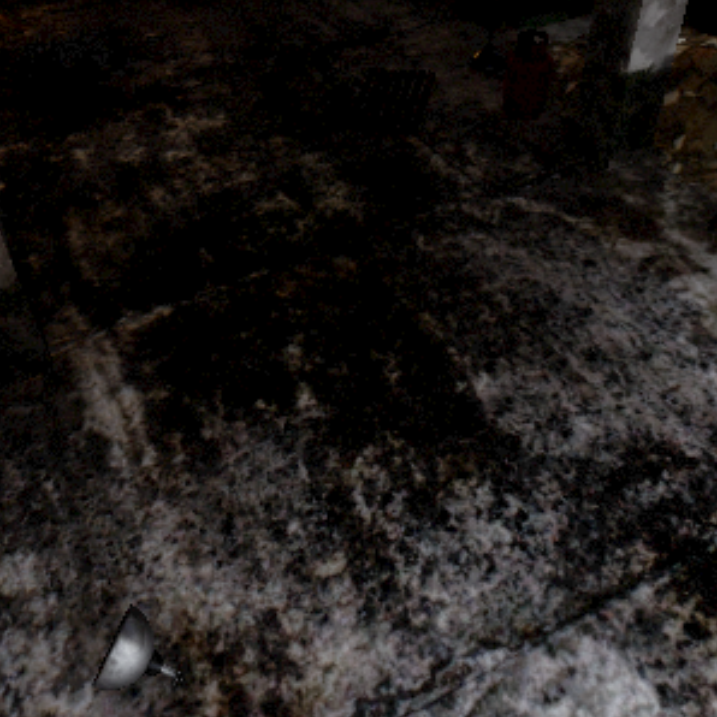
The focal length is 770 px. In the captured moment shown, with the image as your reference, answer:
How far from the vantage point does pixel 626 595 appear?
4.70 metres

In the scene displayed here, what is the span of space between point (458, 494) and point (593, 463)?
0.93 m

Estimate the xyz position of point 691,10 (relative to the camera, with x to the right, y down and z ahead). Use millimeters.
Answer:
(4320, -4556, 9773)

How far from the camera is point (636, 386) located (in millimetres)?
5736

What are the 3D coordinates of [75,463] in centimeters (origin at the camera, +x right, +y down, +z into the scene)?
(-197, 69, 535)

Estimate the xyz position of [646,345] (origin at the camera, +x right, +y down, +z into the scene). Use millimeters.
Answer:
(2146, -144, 6002)

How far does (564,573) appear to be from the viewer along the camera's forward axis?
479cm

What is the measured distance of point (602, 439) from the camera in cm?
543

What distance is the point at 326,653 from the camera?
449cm

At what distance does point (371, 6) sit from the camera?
1070cm

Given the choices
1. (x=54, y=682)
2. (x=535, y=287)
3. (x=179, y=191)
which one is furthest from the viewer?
(x=179, y=191)

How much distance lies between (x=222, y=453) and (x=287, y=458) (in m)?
0.45

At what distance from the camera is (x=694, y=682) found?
14.4 feet

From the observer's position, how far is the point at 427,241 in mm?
6914

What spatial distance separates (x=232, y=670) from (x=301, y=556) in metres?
0.74

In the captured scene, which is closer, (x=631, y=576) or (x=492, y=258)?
(x=631, y=576)

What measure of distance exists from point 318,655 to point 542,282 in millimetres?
3501

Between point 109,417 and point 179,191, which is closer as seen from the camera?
point 109,417

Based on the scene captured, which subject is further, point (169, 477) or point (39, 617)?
point (169, 477)

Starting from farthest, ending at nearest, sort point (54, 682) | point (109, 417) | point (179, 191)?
point (179, 191), point (109, 417), point (54, 682)

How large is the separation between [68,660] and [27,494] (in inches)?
47.6

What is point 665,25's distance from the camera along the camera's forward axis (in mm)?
6654

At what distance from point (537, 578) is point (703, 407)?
1.84m
